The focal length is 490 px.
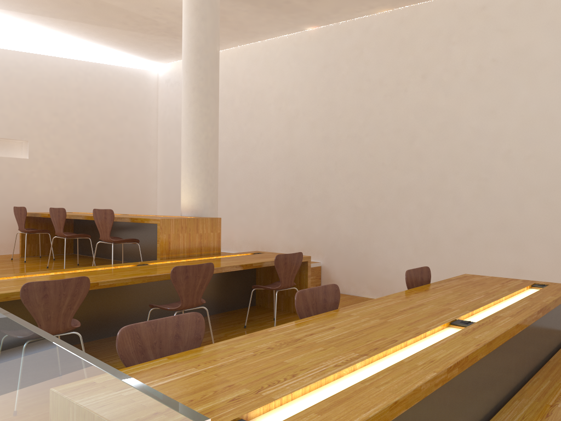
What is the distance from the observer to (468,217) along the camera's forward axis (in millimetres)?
5167

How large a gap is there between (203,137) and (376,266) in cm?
255

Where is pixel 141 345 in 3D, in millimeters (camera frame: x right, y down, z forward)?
(-498, 480, 1734)

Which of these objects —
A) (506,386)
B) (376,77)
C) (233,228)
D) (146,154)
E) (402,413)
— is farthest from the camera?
(146,154)

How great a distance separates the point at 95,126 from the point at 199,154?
129 inches

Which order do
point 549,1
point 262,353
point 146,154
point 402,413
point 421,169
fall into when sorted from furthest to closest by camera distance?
1. point 146,154
2. point 421,169
3. point 549,1
4. point 262,353
5. point 402,413

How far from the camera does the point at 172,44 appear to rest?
743 cm

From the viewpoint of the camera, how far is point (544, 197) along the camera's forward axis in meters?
4.70

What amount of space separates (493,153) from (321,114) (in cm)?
228

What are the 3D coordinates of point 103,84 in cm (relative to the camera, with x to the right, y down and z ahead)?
(-291, -206, 797)

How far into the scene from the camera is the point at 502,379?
207 cm

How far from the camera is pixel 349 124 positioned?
20.1ft

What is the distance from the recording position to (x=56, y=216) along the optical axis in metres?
5.38

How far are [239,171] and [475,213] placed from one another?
3597mm

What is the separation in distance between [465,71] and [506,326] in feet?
12.4

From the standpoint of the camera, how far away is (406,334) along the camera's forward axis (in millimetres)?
1970

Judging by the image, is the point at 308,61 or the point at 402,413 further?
the point at 308,61

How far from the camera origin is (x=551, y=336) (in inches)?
109

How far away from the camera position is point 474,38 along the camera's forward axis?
5.12 m

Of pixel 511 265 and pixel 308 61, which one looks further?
pixel 308 61

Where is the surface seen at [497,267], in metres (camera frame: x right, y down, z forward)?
(2.22, 0.58, 4.98)

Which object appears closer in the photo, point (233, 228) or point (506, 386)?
point (506, 386)

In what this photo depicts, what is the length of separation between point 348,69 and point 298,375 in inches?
207
